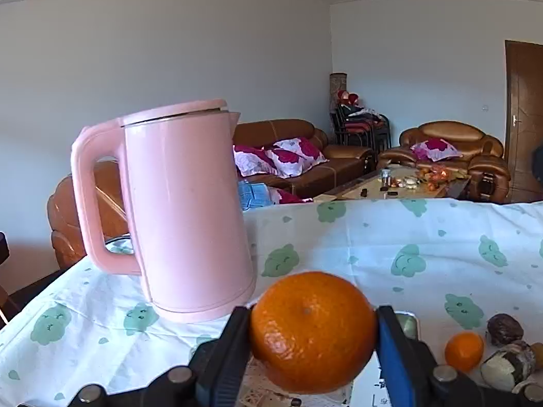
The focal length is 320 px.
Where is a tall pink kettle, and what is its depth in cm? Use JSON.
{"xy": [173, 152], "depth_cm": 26.8}
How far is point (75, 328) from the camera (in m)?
0.273
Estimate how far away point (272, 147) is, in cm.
295.9
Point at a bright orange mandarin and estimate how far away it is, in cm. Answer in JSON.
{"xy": [311, 324], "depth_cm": 9.8}
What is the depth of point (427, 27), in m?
3.485
